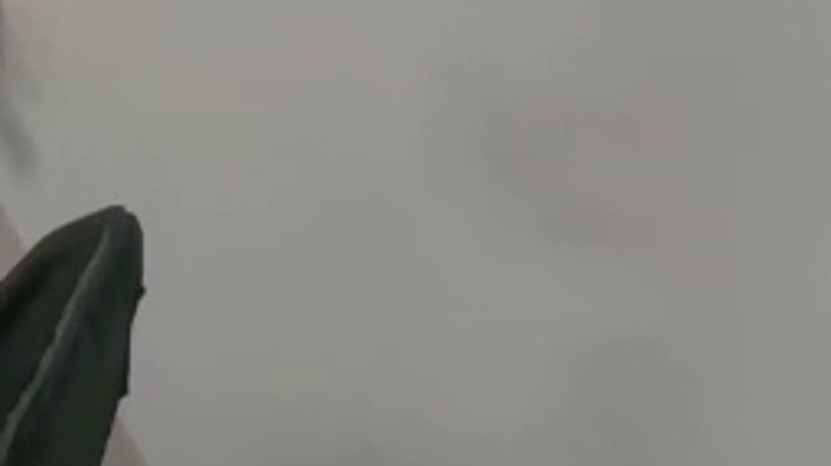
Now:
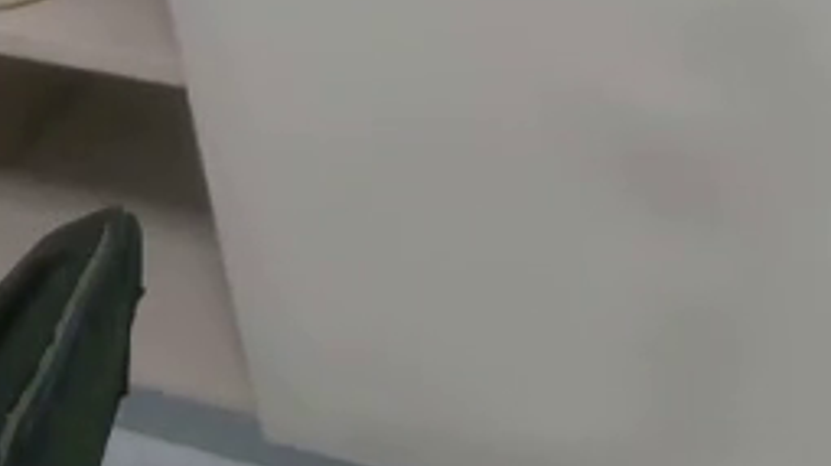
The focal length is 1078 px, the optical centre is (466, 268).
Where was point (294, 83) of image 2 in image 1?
[212, 334]
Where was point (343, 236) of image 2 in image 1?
out of view
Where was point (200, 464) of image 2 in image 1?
out of view
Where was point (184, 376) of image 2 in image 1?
out of view
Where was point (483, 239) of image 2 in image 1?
out of view
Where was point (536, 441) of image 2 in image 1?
out of view
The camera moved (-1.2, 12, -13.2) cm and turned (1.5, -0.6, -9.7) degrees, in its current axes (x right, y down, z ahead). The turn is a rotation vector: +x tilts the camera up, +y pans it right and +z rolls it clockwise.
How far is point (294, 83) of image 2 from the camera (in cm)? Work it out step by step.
In image 1: (212, 334)
Lens distortion: small
With the camera's turn undone = (212, 334) rotated by (-1.5, 0.6, 9.7) degrees = (214, 319)
Parallax in y = 319 - 83 = 236 px
Pixels from centre = 319 - 268 = 51 px
Depth = (focal length * move down - pixels from centre * move ahead) / parallax = (1078 * 12 - 51 * (-13.2)) / 236 = (12936 - (-673.2)) / 236 = 13609.2 / 236 = 57.7 cm
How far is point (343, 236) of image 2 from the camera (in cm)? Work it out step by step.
In image 1: out of view, so can't triangulate
Depth by eye: about 63.6 cm
